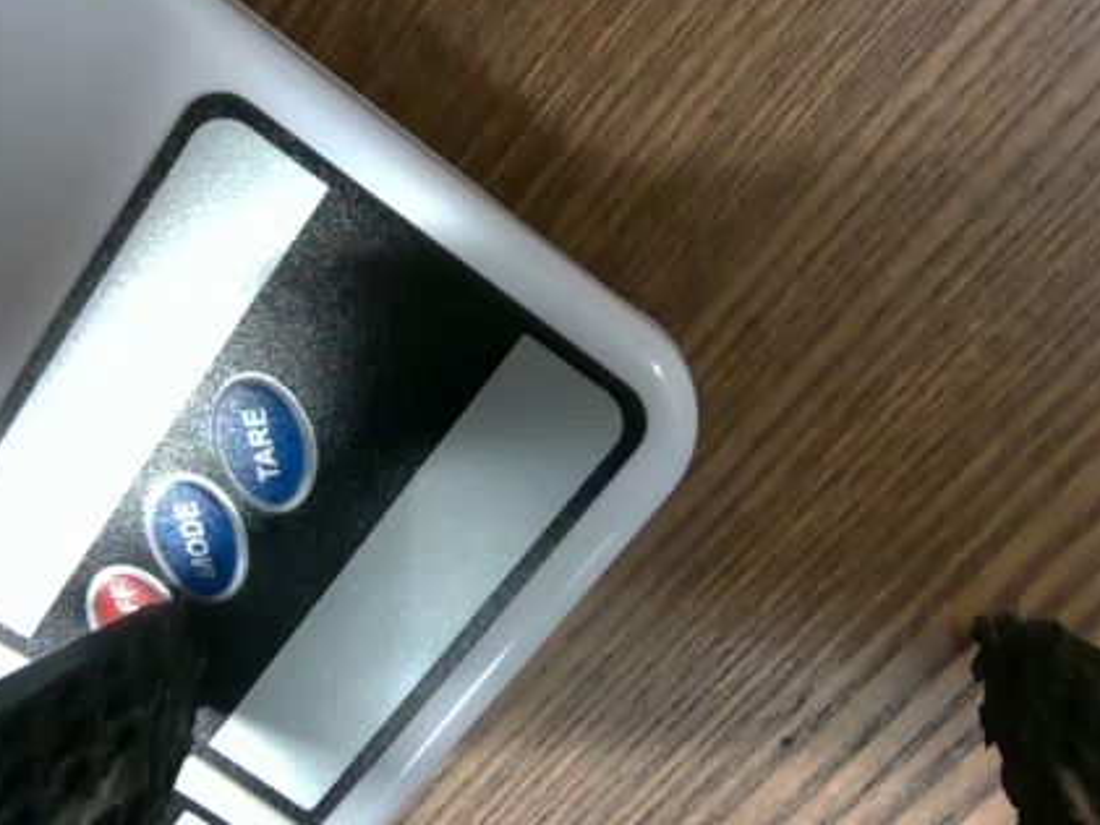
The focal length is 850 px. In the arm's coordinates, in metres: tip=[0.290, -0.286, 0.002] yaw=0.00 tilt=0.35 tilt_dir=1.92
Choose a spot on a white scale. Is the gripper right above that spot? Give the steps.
White scale: at (560, 445)
Spot straight below the gripper: (617, 605)
Gap right in the picture: about -0.004 m
Gap up in the picture: about 0.026 m
Picture right, in the arm's axes = (cos(yaw), sin(yaw)) = (cos(0.00), sin(0.00)) = (1.000, 0.000)
Picture up, in the arm's axes = (-sin(yaw), cos(yaw)) = (0.000, 1.000)
Move = gap right * picture right + gap up * picture up = -0.004 * (1.000, 0.000) + 0.026 * (0.000, 1.000) = (-0.004, 0.026) m
Goal = tip + move = (0.290, -0.286) + (-0.004, 0.026) = (0.286, -0.260) m
Length of the move = sqrt((-0.004)^2 + 0.026^2) = 0.026 m
Lined up (within 0.02 m)? 0.026 >= 0.02, so no
